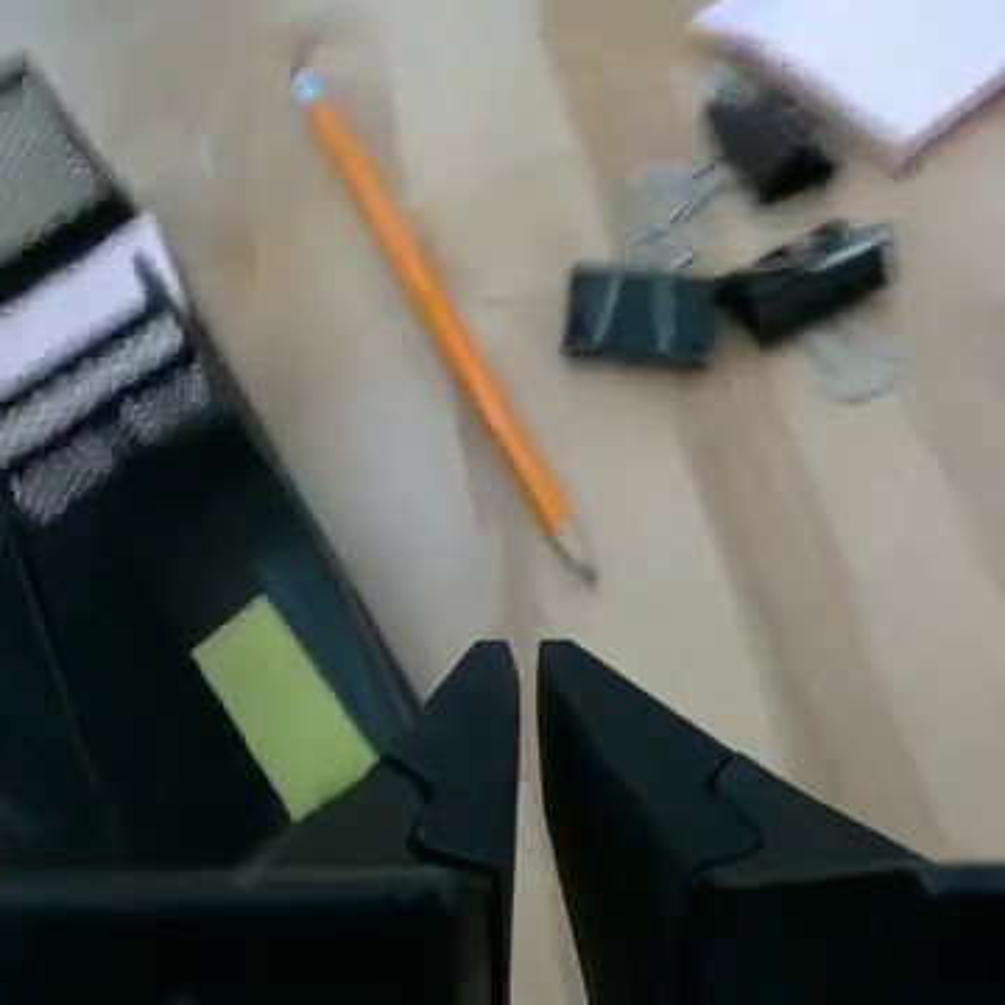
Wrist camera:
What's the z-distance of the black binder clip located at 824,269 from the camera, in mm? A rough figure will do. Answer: approx. 193 mm
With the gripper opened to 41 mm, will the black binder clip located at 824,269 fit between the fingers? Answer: yes
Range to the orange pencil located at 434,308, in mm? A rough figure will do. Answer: approx. 221 mm
